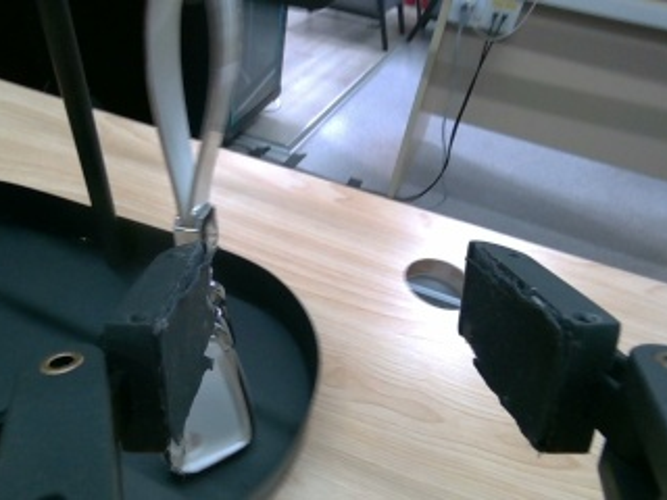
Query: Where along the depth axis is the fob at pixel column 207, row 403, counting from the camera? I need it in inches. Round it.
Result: 7
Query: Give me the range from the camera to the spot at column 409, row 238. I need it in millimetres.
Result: 350
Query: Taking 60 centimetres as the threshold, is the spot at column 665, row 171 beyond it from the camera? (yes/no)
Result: yes
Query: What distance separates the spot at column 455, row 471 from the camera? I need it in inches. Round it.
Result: 9
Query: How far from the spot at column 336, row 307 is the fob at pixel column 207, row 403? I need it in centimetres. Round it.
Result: 12
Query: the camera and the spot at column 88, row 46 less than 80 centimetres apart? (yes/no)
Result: no
